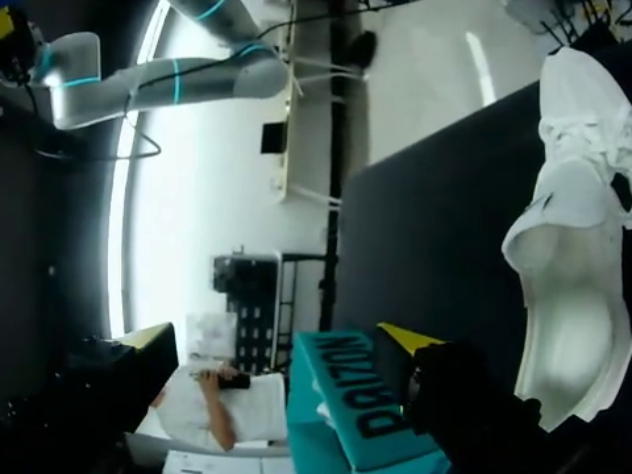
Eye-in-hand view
Query: Compute the depth of the spot at (386, 132) in camera coordinates. Roughly is fine. Tell me briefly.
Result: It's roughly 221 cm from the lens.
Query: Could you work out the distance between the spot at (258, 346) and the spot at (66, 261)? Roughly is fine. Tell me briefly.
Result: Close to 239 cm.
Query: Distance from the spot at (315, 137) to the spot at (386, 132)? Roughly is fine. Tell me briefly.
Result: Roughly 120 cm.
Query: Depth estimate for the spot at (316, 271), please. Roughly is fine. Tell me briefly.
Result: The camera is 317 cm from the spot at (316, 271).
Query: How far is the spot at (183, 200) from me, looking through this camera? Roughly is fine. Tell me briefly.
Result: Somewhere near 282 cm.
Query: Say whether the spot at (258, 346) sits closer to the lens than the spot at (315, 137) does.
Result: Yep
Query: Tell me the distance from the camera to the spot at (162, 153). Roughly is fine. Tell me briefly.
Result: Roughly 275 cm from the viewpoint.
